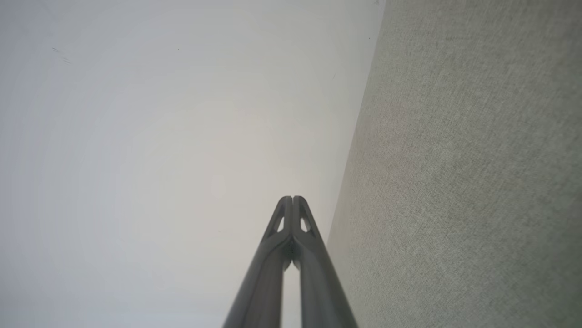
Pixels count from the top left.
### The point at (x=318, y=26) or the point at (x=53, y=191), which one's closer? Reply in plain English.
Of the point at (x=53, y=191) and the point at (x=318, y=26), the one in front from the camera's view is the point at (x=318, y=26).

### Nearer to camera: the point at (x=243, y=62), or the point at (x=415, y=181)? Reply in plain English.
Comparing the point at (x=243, y=62) and the point at (x=415, y=181), the smaller distance from the camera belongs to the point at (x=415, y=181).

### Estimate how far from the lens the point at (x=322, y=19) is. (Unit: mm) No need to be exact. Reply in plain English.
From the lens, the point at (x=322, y=19) is about 463mm away.

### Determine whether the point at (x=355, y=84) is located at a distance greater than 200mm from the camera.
Yes.

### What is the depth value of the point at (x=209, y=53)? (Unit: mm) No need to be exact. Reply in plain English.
The point at (x=209, y=53) is at a depth of 471mm.

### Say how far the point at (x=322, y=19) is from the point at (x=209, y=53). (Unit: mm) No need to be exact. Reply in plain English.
The direct distance between the point at (x=322, y=19) and the point at (x=209, y=53) works out to 247mm.

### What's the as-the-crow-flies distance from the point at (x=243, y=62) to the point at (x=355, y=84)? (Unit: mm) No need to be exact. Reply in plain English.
distance from the point at (x=243, y=62) to the point at (x=355, y=84) is roughly 262mm

